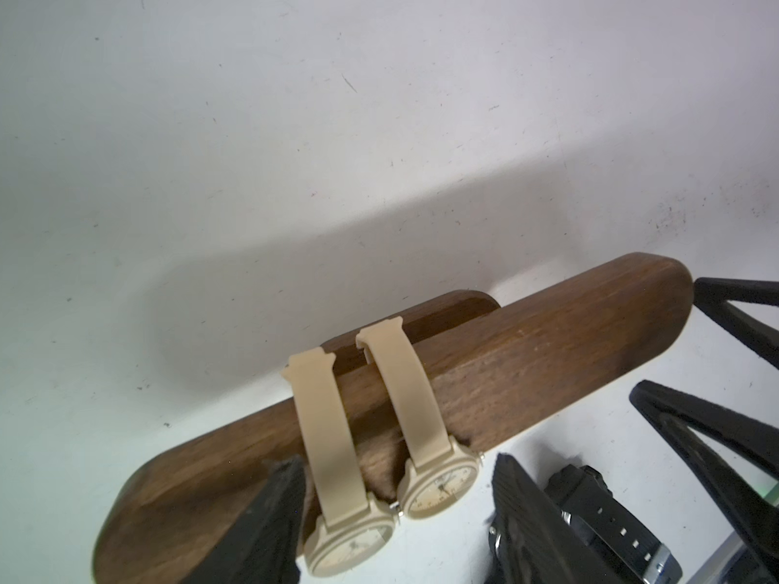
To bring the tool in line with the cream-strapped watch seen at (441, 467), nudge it right.
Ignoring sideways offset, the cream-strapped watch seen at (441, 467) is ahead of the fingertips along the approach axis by 0.4 in.
